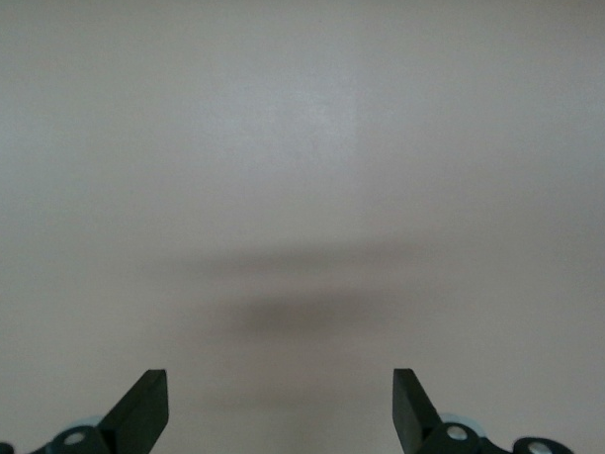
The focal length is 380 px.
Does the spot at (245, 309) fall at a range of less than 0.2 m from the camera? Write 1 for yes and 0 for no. 0
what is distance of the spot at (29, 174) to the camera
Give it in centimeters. The camera sees the spot at (29, 174) at a depth of 53.4 cm.
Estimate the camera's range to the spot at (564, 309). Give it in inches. In this image, the depth of the spot at (564, 309) is roughly 22.0 in.
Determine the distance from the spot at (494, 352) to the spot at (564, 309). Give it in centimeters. The spot at (494, 352) and the spot at (564, 309) are 12.1 cm apart.
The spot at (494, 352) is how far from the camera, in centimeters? In this image, the depth of the spot at (494, 352) is roughly 56.9 cm.
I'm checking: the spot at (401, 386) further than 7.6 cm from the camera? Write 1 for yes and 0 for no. 1
